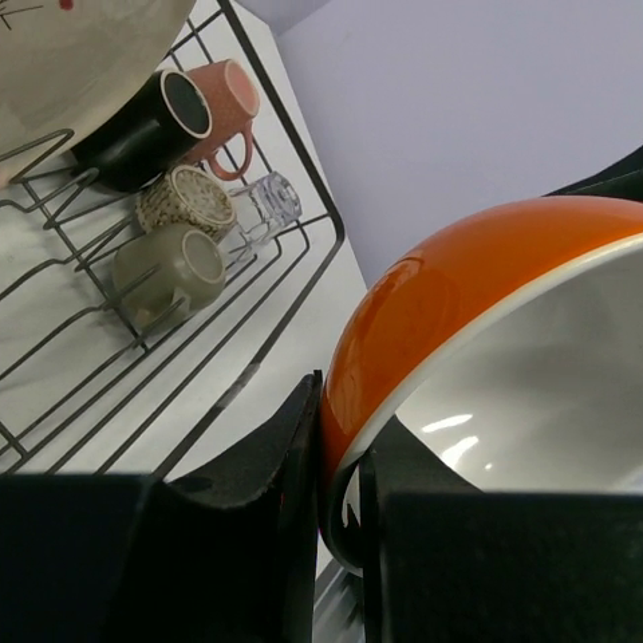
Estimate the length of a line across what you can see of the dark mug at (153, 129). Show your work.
Physical span ≈ 9.5 cm
Edges: (97, 180), (197, 90)
Span in pixels = √((197 - 97)² + (180 - 90)²) = 135 px
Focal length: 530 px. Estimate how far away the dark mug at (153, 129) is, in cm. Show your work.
Distance from the camera = focal length × physical span / span in pixels = 530 × 9.5 / 135 = 37.3 cm
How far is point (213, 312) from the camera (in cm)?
47.4
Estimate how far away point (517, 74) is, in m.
0.74
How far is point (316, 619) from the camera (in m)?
0.46
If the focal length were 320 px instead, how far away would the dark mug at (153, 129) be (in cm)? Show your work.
Distance from the camera = focal length × physical span / span in pixels = 320 × 9.5 / 135 = 22.5 cm
